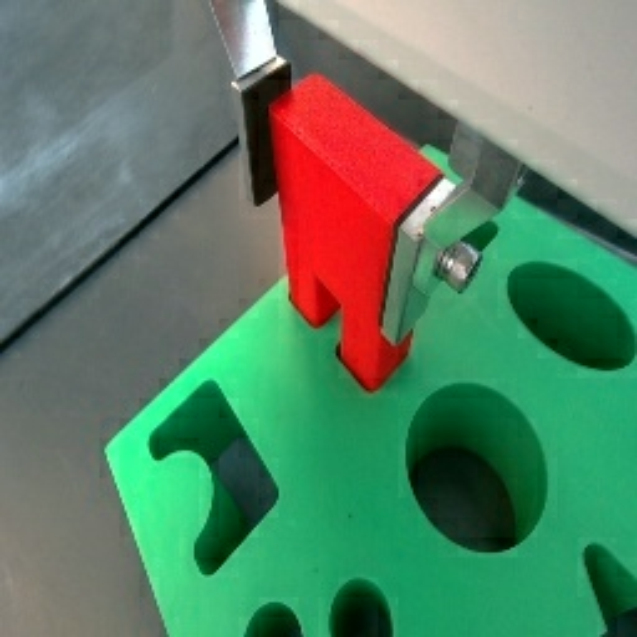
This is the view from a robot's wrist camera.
How far does the spot at (381, 429) lie from the point of view of this shot? I need it in cm. Just the number.
16.4
Check which of the spot at (46, 200) and the spot at (207, 396) is farther from the camera.
spot at (46, 200)
By how much does the camera's distance to the spot at (85, 65) exceed its distance to the spot at (185, 344)? I need it in cm. Just the number.
6.1
What's the depth of the spot at (100, 148) in this frame? I need it in cm. Just the number.
33.3
